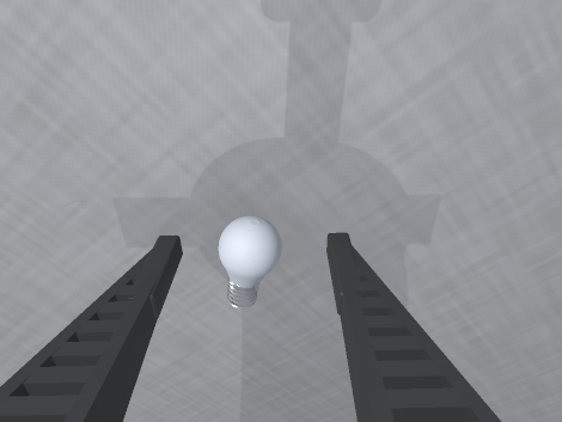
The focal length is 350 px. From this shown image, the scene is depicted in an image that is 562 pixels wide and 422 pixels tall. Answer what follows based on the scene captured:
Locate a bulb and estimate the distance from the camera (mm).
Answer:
(248, 257), 117 mm

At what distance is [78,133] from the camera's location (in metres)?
0.116

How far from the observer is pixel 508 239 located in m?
0.140

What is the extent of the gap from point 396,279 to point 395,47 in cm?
9.4

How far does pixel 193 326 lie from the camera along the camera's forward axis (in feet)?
0.552

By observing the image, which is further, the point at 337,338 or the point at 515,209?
the point at 337,338

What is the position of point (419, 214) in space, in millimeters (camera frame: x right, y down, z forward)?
(52, 1, 133)

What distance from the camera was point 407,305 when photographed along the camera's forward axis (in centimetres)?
16.0

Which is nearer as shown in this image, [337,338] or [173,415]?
[337,338]

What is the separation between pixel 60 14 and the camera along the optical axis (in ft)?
0.317

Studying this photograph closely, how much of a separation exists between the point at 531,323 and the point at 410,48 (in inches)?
5.66

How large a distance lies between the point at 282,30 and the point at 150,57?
40 millimetres

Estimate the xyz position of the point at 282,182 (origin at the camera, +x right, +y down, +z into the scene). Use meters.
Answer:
(0.001, -0.011, 0.126)

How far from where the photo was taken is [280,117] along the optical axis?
0.113 metres

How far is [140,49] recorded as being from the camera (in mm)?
101

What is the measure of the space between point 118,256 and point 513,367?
0.200 meters

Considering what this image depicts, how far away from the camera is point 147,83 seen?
0.350 feet

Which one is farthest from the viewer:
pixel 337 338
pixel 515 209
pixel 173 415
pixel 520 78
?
pixel 173 415
